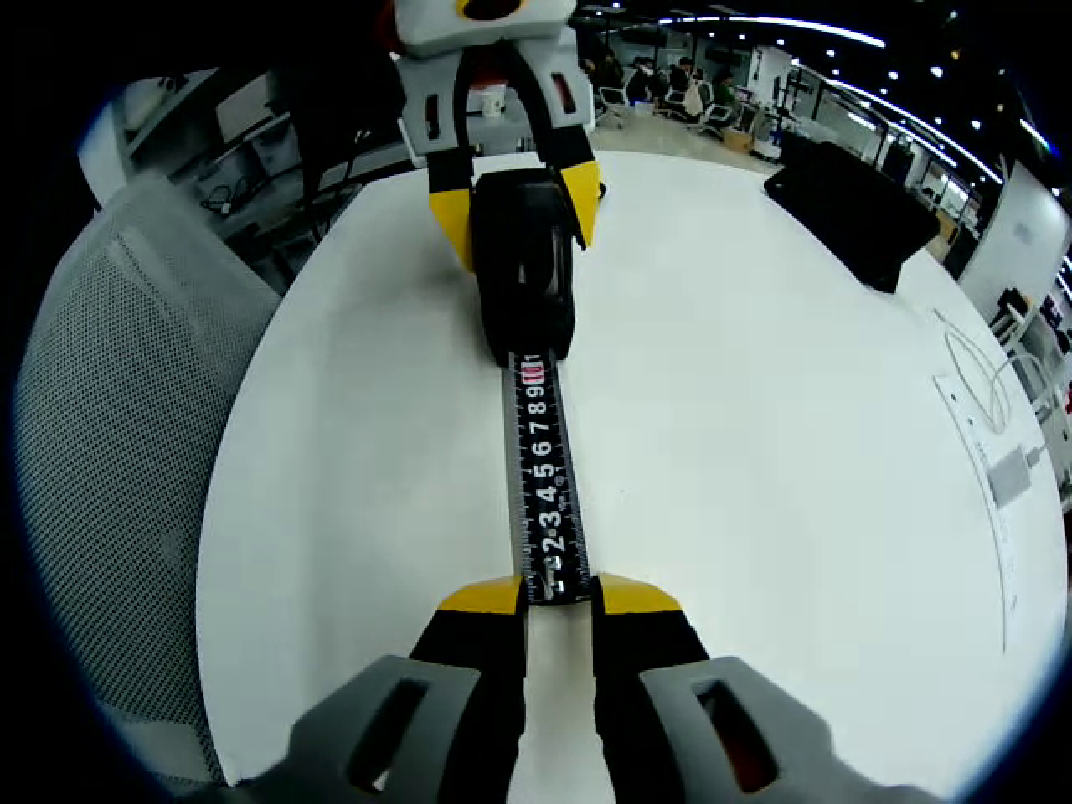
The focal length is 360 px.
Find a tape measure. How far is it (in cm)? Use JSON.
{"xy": [556, 573], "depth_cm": 11.8}
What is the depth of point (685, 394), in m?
0.173
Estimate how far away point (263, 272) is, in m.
1.114
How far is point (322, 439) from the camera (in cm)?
16.0
